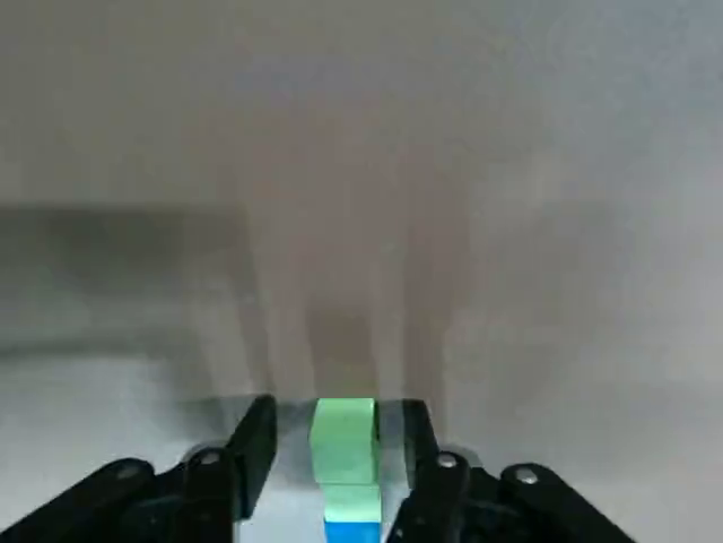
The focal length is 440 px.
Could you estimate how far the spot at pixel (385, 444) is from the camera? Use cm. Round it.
About 16 cm from the camera.
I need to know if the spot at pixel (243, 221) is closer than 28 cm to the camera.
yes
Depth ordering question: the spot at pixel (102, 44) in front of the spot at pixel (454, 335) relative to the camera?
yes
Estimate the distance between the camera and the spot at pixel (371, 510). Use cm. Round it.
Looks like 15 cm.
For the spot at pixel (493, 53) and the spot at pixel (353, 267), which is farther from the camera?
That would be the spot at pixel (353, 267).
